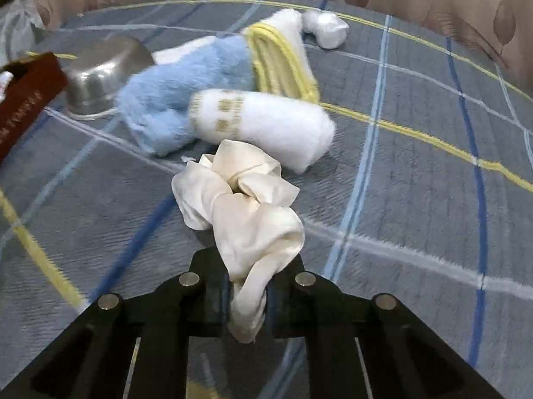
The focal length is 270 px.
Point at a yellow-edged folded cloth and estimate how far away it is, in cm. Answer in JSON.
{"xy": [283, 62], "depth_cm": 16.3}
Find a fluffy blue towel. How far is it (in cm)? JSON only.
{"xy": [189, 84], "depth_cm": 17.2}
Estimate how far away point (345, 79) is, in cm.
23.9
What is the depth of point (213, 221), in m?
0.100
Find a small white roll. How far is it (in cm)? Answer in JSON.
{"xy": [324, 26], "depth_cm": 26.4}
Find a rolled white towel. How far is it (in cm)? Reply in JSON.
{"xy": [270, 122], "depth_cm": 14.1}
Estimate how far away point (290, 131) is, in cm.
14.2
